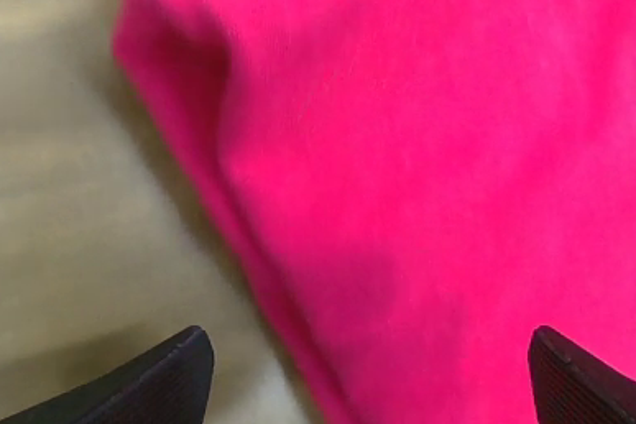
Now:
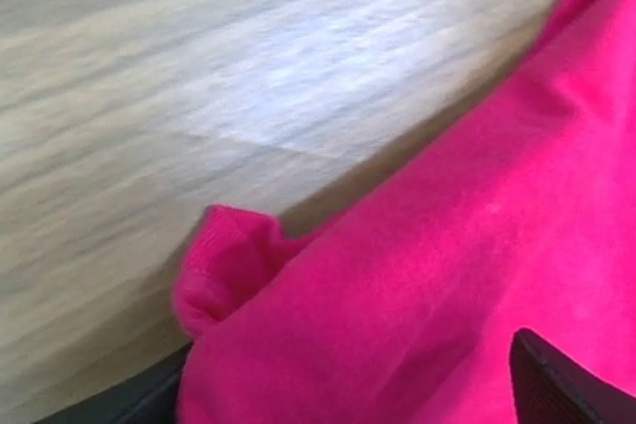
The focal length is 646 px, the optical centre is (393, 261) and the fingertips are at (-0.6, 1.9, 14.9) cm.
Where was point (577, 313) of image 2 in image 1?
[542, 63]
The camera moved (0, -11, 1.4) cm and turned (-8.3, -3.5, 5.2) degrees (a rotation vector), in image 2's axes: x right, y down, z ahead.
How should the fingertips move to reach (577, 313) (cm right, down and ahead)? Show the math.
In image 1: (542, 63)
Lens distortion: small
Corrected for the turn = (542, 63) rotated by (8.3, 3.5, -5.2) degrees = (570, -65)
Shift in y = -65 - 313 = -378 px
Pixels from centre = -65 - 261 = -326 px
Depth = (focal length · move down - pixels from centre · move ahead) / shift = (646 · (-11) - (-326) · 1.4) / (-378) = (-7106 - (-456.4)) / (-378) = -6649.6 / (-378) = 17.6 cm
Right of the camera = (x - centre x) · depth / focal length = (577 - 393) · 17.6 / 646 = 5.0 cm
Down from the camera = (y - centre y) · depth / focal length = (313 - 261) · 17.6 / 646 = 1.4 cm
Offset = (right, down, depth) - fingertips = (5.0, 1.4, 17.6) - (-0.6, 1.9, 14.9) = (5.6, -0.5, 2.7) cm
Would closing now pinch that exact spot? no
